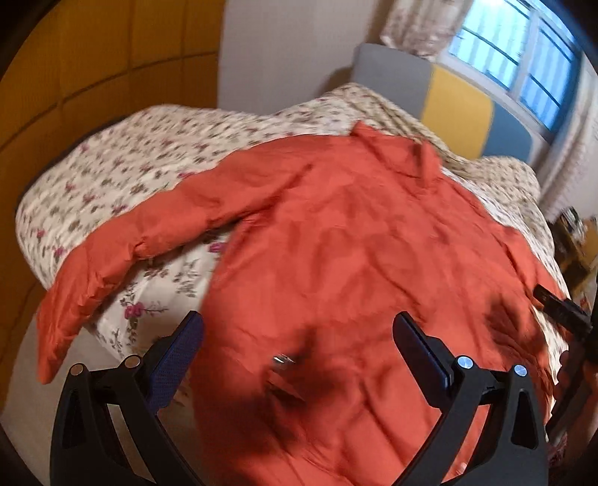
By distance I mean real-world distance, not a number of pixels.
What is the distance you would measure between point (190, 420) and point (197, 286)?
12.5 centimetres

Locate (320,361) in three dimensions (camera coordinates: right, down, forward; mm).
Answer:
(16, 85, 162)

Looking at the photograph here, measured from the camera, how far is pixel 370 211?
0.859 ft

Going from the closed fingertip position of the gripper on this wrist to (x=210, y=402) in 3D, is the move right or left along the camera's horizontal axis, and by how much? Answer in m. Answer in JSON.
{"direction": "left", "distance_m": 0.061}

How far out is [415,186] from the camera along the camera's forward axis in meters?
0.337

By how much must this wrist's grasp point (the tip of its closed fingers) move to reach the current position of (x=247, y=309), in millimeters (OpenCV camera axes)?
(-40, 11, 44)

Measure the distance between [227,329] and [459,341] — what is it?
214 mm

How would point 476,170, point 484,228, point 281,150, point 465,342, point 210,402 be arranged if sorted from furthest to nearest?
point 476,170, point 484,228, point 281,150, point 465,342, point 210,402

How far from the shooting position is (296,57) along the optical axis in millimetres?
1008

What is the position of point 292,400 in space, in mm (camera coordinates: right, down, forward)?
(-4, 108, 141)

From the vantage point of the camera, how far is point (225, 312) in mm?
169

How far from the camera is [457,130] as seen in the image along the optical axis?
780 millimetres

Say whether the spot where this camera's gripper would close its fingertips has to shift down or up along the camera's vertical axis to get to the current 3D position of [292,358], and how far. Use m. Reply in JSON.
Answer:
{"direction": "down", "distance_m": 0.049}

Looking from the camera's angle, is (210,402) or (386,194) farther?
(386,194)

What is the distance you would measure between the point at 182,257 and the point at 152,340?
0.093 meters

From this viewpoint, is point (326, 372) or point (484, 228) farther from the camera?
point (484, 228)

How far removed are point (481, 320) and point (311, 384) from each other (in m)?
0.206

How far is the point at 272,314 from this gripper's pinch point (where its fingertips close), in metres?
0.055

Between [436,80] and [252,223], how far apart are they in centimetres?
110.3

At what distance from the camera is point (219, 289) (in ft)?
0.594

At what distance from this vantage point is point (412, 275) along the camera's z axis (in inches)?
8.35

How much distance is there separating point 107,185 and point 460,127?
126.7cm

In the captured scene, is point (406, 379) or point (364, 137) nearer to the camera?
point (406, 379)

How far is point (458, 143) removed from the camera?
80.8 centimetres

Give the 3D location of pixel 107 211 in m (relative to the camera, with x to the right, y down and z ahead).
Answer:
(-0.272, -0.056, 0.243)

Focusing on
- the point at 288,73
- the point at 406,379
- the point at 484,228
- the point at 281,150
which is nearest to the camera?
the point at 406,379

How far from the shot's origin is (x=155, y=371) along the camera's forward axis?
0.062m
